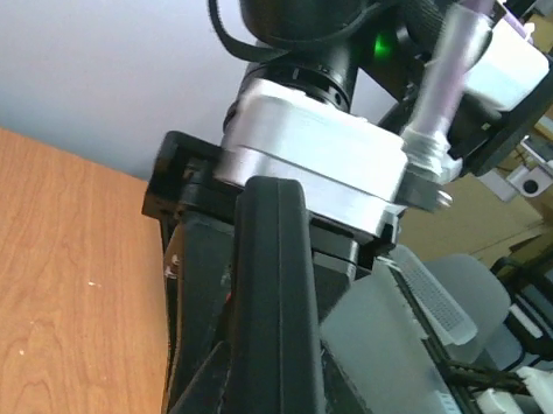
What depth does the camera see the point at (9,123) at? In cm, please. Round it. The point at (9,123) sits about 64 cm away.
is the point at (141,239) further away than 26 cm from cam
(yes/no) Yes
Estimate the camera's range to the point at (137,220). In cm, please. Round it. Roughly 61 cm.
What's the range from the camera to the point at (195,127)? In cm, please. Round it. That's 72 cm.
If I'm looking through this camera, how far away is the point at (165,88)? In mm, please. Its depth is about 665 mm.
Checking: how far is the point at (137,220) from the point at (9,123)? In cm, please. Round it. Straight line: 24 cm.
